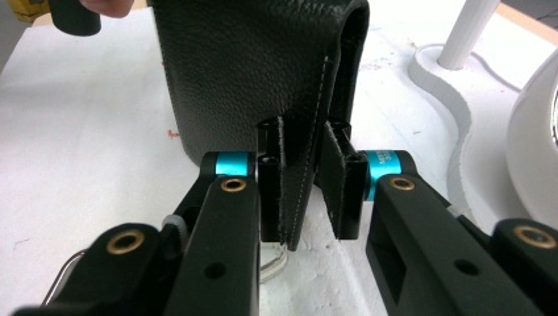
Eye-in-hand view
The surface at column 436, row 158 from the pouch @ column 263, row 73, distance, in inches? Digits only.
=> 5.5
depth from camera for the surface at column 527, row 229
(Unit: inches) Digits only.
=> 2.4
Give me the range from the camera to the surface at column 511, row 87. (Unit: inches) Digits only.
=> 8.3
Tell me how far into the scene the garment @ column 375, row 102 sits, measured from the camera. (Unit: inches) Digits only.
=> not found
